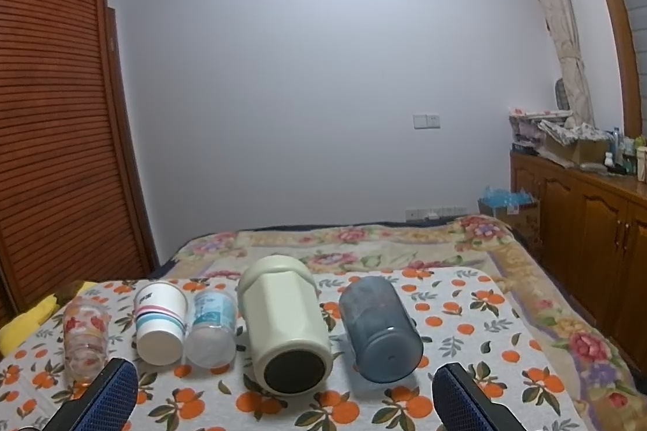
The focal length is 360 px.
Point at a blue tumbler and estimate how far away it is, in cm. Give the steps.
Position in the image: (379, 331)
Opposite edges: (350, 343), (409, 316)
Size in the image = √((409 − 350)² + (343 − 316)²) = 65 px
Real size ≈ 5.9 cm
Depth = focal length × real size ÷ size in the image = 360 × 5.9 ÷ 65 = 32.7 cm
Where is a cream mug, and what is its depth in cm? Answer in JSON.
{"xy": [286, 325], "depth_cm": 30.4}
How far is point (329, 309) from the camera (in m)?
0.45
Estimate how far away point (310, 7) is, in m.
1.85
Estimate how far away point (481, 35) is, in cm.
173.4
